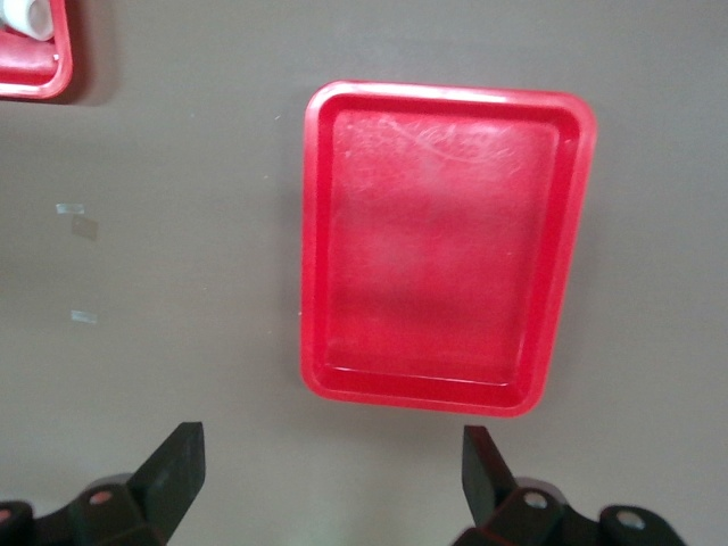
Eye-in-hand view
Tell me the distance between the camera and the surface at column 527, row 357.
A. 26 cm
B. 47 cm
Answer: B. 47 cm
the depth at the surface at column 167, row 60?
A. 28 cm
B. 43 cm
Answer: B. 43 cm
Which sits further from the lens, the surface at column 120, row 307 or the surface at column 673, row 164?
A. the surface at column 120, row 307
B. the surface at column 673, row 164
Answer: A. the surface at column 120, row 307
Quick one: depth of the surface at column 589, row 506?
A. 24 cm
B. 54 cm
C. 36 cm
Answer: B. 54 cm
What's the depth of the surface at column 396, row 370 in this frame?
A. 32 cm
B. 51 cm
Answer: B. 51 cm
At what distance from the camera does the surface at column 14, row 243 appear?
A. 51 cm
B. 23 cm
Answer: A. 51 cm
